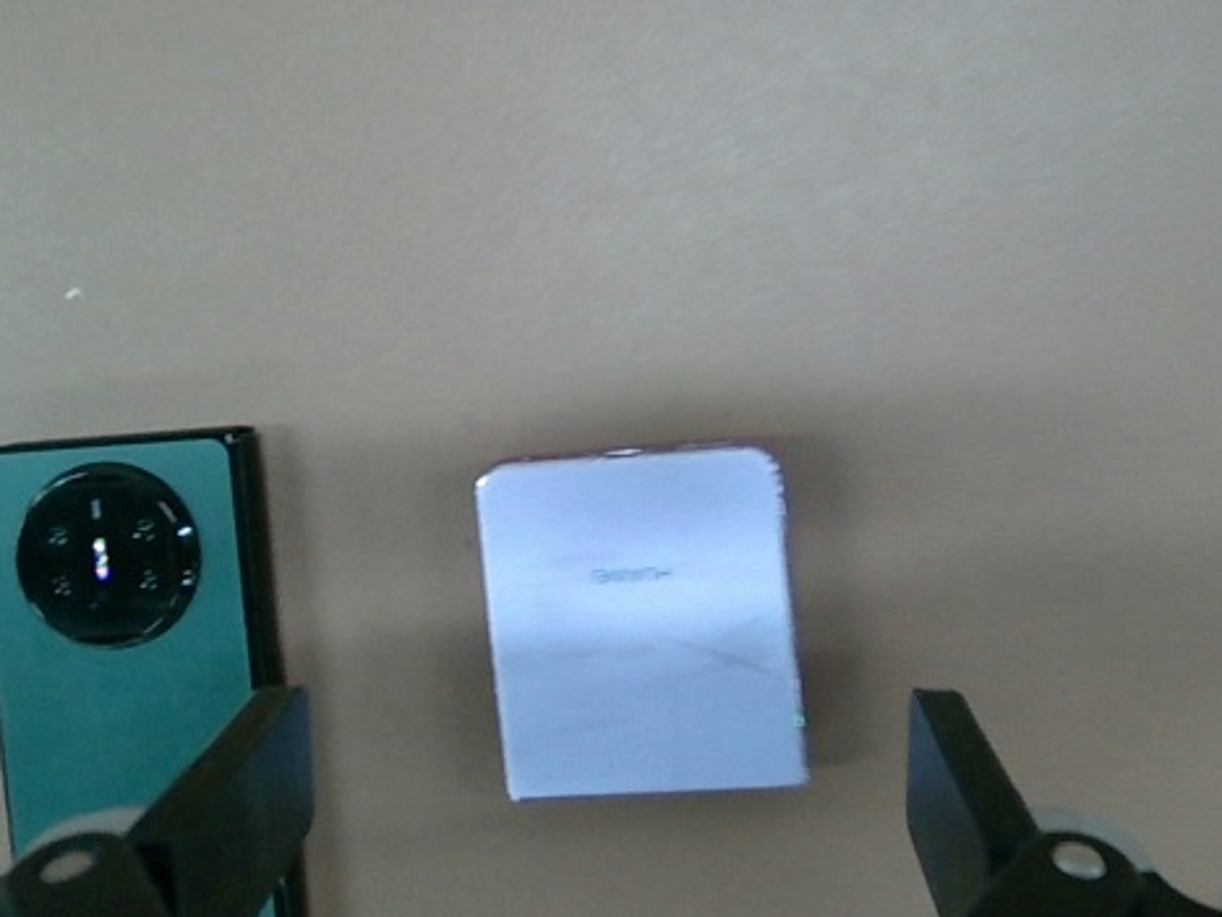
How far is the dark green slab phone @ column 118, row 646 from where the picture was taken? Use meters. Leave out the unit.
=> 0.255
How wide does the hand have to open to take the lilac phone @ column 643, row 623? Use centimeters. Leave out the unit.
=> 7.5
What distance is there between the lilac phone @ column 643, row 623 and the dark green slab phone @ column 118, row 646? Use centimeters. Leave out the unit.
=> 13.4
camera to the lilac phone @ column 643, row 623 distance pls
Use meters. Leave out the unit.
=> 0.248
